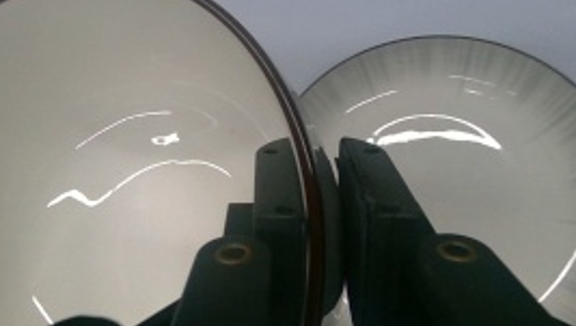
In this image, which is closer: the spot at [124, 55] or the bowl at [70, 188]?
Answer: The spot at [124, 55].
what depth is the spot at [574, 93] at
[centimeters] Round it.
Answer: 23 centimeters.
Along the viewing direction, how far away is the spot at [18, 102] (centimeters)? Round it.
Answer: 14 centimeters.
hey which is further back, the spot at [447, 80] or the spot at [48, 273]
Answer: The spot at [447, 80].
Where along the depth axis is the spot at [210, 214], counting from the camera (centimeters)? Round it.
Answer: 14 centimeters.
